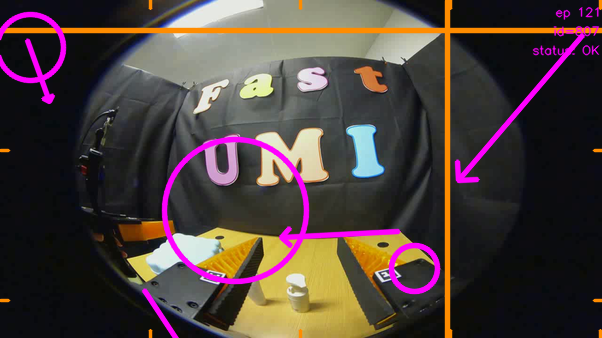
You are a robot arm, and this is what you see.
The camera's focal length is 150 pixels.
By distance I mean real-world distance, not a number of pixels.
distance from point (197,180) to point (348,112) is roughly 100.9 centimeters
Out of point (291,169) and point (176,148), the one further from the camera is point (176,148).
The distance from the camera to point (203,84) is 87.9 centimeters.
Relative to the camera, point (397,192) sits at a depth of 65.3 centimeters.
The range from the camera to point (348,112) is 71.7 centimeters.
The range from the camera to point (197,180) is 79.8 centimeters.
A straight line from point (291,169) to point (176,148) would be 94.9 centimeters long.
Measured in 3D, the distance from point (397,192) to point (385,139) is 31.9 centimeters.
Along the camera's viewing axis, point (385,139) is 67.2 centimeters out.
